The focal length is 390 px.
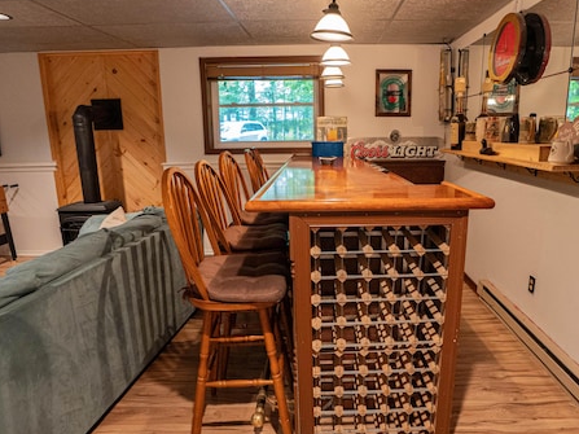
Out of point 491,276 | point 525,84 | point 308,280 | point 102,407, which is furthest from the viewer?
point 491,276

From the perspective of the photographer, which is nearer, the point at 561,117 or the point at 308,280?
the point at 308,280

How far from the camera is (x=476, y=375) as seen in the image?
2075mm

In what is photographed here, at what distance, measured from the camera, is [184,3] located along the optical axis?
2.79m

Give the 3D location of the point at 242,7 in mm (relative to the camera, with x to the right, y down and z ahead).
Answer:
(-320, -1505, 2853)

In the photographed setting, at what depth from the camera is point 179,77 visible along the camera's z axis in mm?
4284

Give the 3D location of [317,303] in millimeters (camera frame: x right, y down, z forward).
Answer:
(107, 308, 1386)

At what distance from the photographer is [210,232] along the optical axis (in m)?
1.87

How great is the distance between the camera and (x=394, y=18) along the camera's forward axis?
306 centimetres

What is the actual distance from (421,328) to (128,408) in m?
1.47

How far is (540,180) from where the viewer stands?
2.23 meters

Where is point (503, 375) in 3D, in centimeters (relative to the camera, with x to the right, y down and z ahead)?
(119, 88, 206)

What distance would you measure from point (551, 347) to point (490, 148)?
133 cm

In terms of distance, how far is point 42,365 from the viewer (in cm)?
153

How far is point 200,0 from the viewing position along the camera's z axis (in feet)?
8.95

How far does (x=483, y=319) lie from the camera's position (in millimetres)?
2719

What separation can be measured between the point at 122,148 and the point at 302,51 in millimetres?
2295

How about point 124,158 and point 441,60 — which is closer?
point 441,60

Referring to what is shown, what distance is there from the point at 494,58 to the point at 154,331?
2.76 m

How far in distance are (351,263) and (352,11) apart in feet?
6.65

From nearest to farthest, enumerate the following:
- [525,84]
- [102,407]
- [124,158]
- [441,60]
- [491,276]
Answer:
1. [102,407]
2. [525,84]
3. [491,276]
4. [441,60]
5. [124,158]

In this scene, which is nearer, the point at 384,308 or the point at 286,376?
the point at 384,308

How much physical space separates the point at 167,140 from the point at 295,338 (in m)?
3.52
